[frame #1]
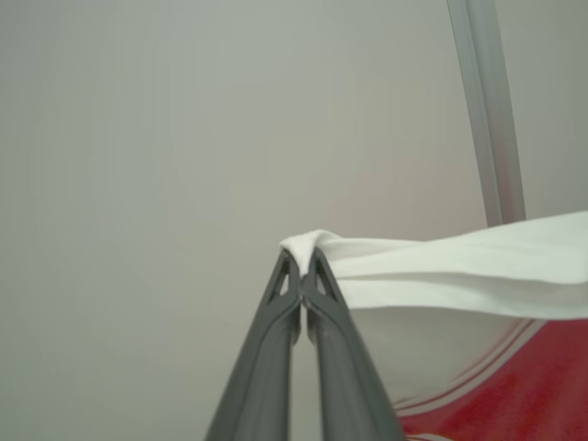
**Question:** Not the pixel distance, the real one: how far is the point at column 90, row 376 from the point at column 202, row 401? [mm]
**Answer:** 131 mm

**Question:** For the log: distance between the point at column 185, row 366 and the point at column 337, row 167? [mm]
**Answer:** 295 mm

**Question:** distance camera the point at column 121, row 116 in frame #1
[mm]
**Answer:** 299 mm

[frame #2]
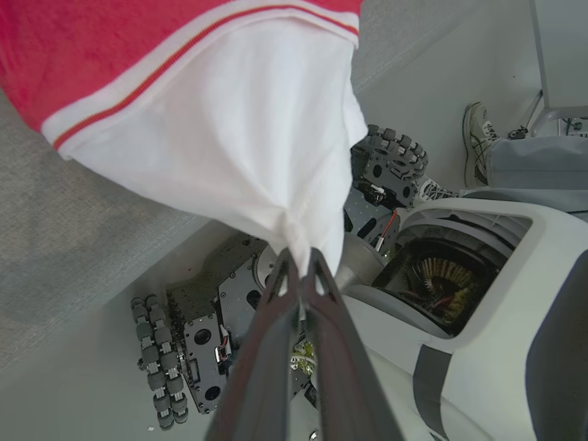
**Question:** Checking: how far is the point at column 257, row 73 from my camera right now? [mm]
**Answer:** 123 mm

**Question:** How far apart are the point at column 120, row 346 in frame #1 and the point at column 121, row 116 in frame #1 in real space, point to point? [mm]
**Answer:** 252 mm

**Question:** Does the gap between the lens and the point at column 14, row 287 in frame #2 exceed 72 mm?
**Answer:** Yes

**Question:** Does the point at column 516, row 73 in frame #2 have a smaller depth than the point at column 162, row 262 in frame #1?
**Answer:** No

